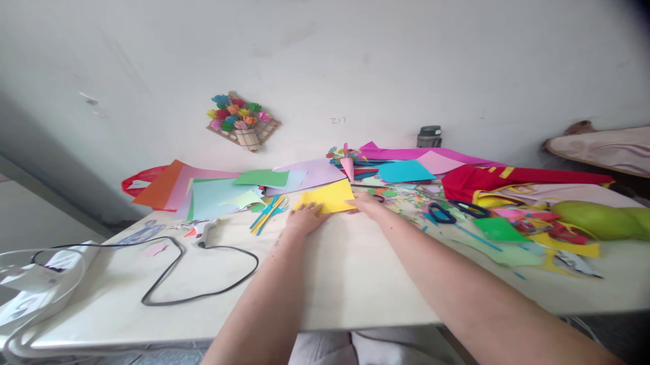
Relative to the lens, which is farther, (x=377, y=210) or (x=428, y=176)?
(x=428, y=176)

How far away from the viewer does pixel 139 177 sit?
50.0 cm

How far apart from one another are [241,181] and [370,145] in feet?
2.022

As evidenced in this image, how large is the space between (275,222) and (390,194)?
0.340 metres

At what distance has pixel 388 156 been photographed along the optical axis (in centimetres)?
66.8

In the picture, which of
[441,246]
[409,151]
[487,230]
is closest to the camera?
[441,246]

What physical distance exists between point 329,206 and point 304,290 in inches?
9.78

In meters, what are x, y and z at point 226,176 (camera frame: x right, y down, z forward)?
(-0.386, -0.024, 0.657)

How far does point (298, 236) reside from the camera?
292mm

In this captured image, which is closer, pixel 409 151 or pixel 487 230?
pixel 487 230

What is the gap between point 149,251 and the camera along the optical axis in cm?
37.7

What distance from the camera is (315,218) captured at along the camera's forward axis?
1.184 ft

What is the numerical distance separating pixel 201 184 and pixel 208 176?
50 millimetres

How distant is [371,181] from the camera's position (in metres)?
0.549

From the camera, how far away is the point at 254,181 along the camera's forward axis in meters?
0.637

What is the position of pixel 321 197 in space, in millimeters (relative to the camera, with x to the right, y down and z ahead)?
(7, 69, 507)

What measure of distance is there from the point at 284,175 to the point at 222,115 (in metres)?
0.387

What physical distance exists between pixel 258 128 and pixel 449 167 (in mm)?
750

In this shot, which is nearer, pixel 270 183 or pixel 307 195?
pixel 307 195

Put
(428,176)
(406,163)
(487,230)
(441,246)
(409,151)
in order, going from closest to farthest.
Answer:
(441,246)
(487,230)
(428,176)
(406,163)
(409,151)

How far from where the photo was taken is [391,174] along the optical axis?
0.547m

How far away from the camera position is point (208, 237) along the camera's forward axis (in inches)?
15.69

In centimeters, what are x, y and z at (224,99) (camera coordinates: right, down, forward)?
(-34.1, -38.7, 56.9)
